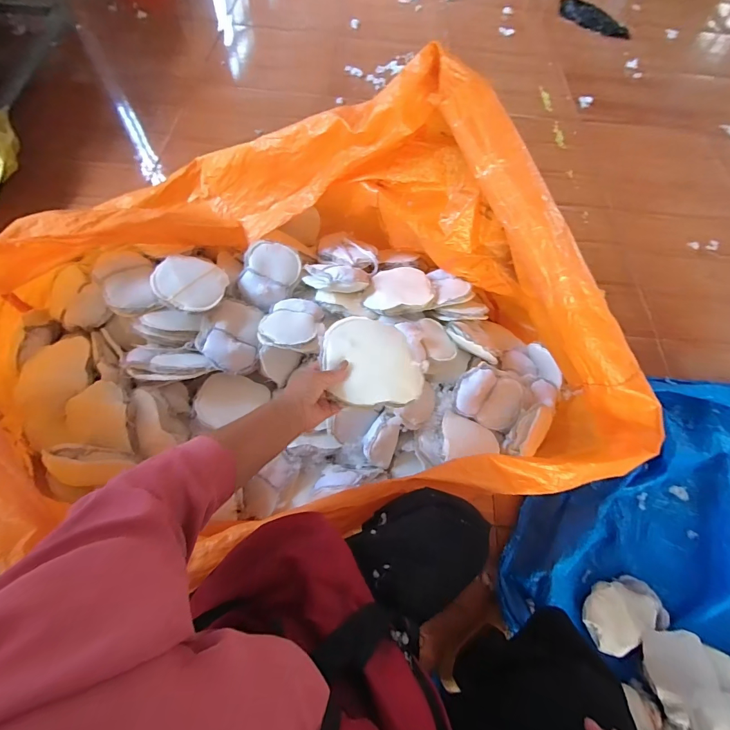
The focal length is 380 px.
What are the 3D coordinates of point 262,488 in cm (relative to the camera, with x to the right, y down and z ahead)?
(-23.0, 27.7, 85.4)

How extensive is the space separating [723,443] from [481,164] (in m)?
1.023

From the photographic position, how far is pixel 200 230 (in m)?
0.913

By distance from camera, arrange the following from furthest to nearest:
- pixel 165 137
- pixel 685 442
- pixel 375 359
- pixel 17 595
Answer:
pixel 165 137
pixel 685 442
pixel 375 359
pixel 17 595

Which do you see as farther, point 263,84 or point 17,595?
point 263,84

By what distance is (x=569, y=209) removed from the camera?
57.86 inches

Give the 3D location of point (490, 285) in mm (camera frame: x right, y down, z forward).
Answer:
(334, -211, 1009)

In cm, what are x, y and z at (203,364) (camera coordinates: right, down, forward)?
(-34.5, -0.1, 81.3)

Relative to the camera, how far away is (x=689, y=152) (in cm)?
167.7

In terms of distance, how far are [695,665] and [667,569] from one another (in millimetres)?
195

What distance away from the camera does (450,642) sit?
81.8cm

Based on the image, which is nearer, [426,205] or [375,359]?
[375,359]

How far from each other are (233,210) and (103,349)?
0.474m

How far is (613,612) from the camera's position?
0.819 meters

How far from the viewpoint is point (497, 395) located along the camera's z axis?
912 millimetres

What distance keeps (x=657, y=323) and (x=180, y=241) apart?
1.623m

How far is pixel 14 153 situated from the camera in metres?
1.224

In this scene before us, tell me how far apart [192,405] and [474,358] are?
688 mm

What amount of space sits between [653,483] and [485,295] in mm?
664

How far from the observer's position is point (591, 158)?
157.0 cm

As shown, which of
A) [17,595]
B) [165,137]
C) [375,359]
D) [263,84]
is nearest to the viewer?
[17,595]

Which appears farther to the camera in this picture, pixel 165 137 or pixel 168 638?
pixel 165 137

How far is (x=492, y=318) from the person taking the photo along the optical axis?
3.787 feet
